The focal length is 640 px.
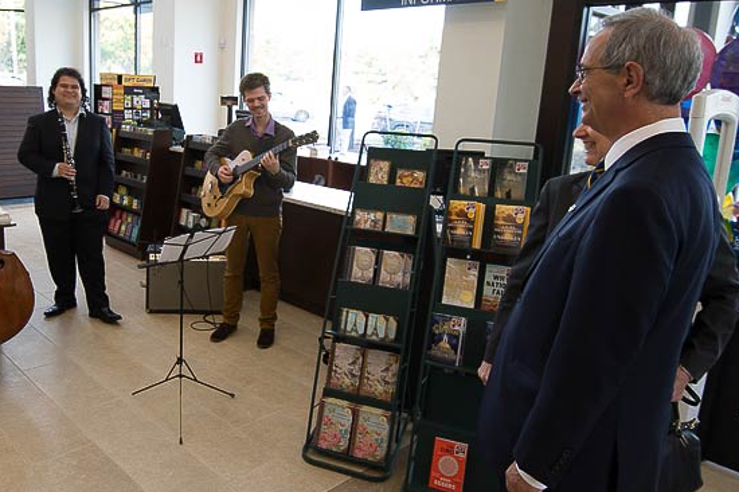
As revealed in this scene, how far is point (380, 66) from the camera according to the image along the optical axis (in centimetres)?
834

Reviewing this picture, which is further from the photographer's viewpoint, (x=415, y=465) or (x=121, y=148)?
(x=121, y=148)

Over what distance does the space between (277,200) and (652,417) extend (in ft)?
10.1

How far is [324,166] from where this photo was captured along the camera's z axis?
22.9 ft

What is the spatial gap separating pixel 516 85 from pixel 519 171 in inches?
114

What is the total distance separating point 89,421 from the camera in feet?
10.3

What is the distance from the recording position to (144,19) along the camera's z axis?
38.5 feet

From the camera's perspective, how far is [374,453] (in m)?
3.06

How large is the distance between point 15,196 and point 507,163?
7896 millimetres

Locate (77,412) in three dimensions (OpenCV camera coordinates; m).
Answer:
(-1.56, 0.89, 3.22)

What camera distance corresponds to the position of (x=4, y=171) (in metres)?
8.19

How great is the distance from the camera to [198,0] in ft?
29.7

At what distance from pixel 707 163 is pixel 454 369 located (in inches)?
67.0

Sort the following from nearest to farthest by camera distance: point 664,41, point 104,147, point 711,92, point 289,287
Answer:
point 664,41
point 711,92
point 104,147
point 289,287

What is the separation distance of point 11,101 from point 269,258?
604 cm

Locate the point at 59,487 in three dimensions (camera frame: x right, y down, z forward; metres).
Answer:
(-1.34, 1.05, 2.63)

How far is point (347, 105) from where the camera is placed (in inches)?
345

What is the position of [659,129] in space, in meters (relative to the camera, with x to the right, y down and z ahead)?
(0.60, -0.25, 1.50)

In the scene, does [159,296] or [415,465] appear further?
[159,296]

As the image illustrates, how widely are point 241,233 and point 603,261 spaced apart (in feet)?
10.5

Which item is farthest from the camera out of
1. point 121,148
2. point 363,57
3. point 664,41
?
point 363,57

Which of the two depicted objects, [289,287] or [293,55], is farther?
[293,55]

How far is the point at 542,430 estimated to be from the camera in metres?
1.47
